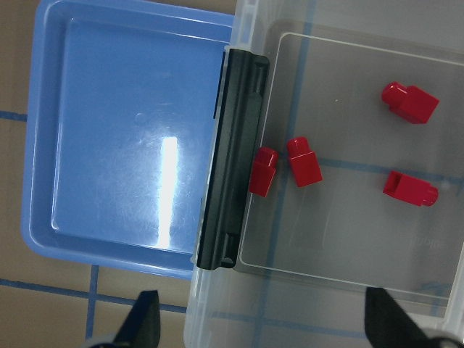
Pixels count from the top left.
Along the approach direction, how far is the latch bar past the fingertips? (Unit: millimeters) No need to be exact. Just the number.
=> 119
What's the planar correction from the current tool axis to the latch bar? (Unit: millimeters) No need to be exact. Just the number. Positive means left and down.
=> 14, -57
